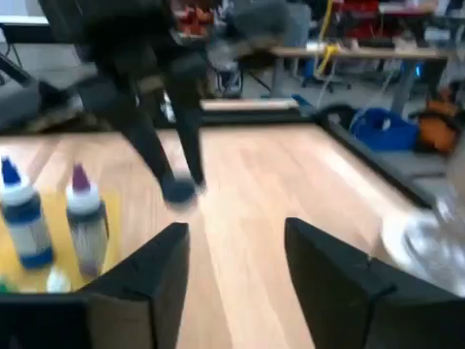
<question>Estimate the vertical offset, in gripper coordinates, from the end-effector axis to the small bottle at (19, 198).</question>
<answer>Down 2.4 in</answer>
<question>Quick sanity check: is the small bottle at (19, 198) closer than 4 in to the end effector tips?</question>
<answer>No</answer>
